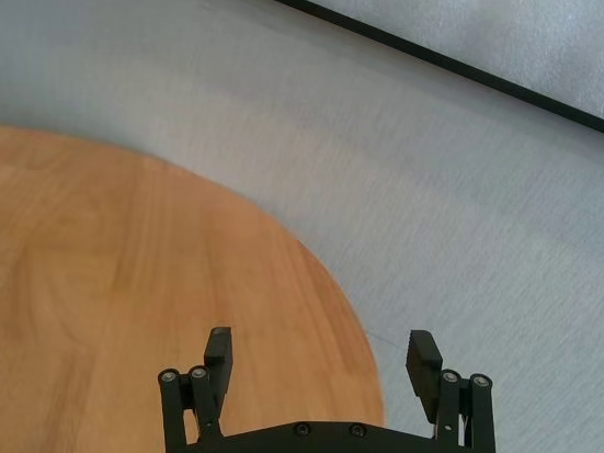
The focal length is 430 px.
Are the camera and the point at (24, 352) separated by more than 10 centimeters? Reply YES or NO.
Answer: YES.
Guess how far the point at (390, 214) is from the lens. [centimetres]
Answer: 54.2
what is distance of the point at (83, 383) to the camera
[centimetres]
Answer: 27.2
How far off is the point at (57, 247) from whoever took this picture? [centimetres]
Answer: 37.0
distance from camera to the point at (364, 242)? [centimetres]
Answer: 56.6
